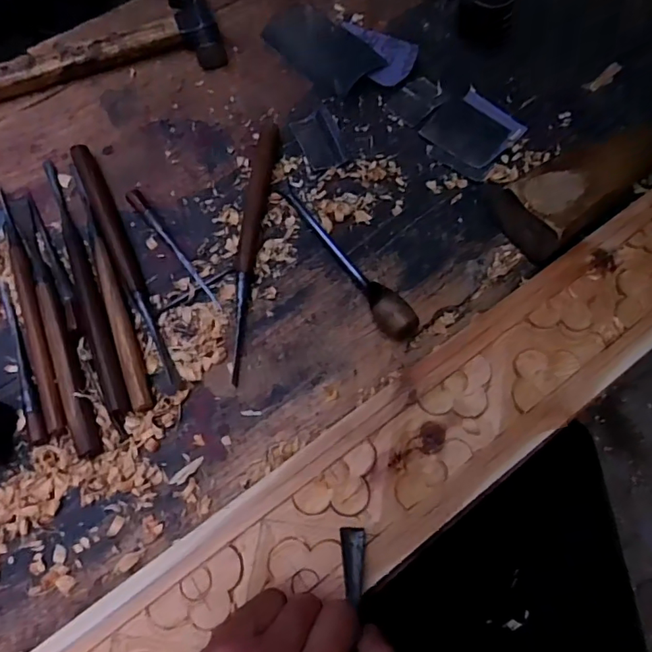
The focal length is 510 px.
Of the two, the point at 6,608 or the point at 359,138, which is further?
the point at 359,138

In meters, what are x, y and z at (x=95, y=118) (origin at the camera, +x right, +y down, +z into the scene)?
(-0.229, -0.207, 0.503)

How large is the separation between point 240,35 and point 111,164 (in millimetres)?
200

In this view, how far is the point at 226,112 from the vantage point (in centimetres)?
50.5

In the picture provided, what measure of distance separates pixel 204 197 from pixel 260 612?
34.5 cm

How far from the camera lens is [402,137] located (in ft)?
1.623

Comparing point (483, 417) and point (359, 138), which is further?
point (359, 138)

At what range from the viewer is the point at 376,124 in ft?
1.645

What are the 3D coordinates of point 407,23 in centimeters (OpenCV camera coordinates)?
(9.0, -33.1, 55.3)

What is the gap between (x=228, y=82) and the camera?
518 mm

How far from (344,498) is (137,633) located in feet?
0.503

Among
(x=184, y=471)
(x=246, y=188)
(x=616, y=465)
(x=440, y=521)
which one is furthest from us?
(x=616, y=465)

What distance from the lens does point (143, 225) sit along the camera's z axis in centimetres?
45.4

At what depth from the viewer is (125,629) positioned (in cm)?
31.9

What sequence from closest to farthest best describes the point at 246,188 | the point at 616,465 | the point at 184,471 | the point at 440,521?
the point at 440,521
the point at 184,471
the point at 246,188
the point at 616,465

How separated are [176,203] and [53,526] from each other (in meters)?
0.283

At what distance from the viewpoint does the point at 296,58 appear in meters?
0.528

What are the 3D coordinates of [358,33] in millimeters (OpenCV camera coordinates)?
(35, -313, 540)

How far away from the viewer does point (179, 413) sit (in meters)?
0.393

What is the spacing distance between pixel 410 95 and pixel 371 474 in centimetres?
37.7

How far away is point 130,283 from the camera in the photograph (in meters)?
0.424

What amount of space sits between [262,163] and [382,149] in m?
0.117

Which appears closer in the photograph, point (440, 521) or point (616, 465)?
point (440, 521)
